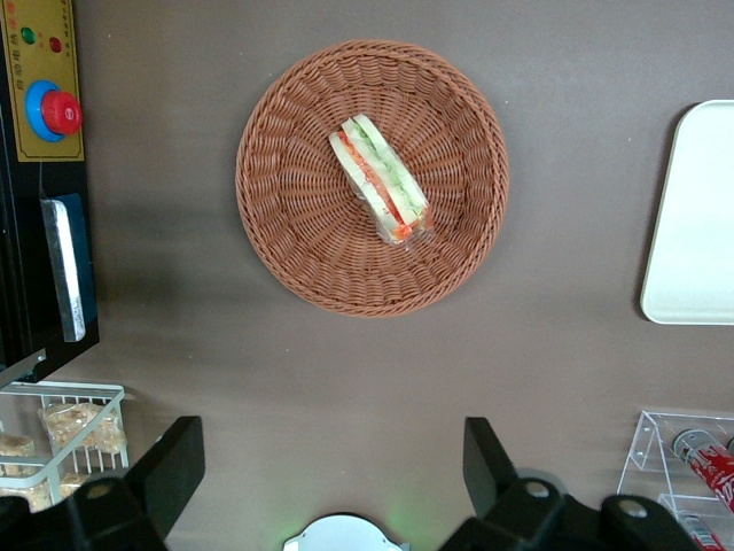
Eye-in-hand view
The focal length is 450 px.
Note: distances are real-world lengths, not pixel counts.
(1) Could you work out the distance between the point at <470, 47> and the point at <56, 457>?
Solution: 641 mm
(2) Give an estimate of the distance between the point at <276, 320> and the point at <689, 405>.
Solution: 577 mm
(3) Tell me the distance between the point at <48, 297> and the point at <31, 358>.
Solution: 64 mm
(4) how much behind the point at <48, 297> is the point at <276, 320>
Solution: 122 mm
